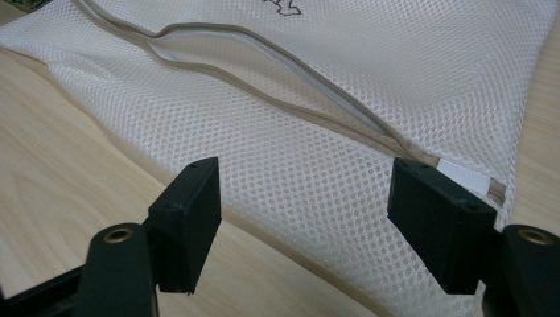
Query: Now determine: pixel [274, 25] or pixel [248, 303], which is farther from the camera? Return JSON.
Result: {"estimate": "pixel [274, 25]"}
Query: Measured from the camera, is pixel [418, 210] farther than pixel [453, 62]? Return JSON.
Result: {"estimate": false}
Query: How far off is pixel [274, 25] from pixel [418, 210] (centimetres)? Return JSON.
Result: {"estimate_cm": 19.8}
Query: Give the depth of pixel [262, 118] relative to the camera. Use centimetres. Return JSON.
Result: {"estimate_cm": 17.6}
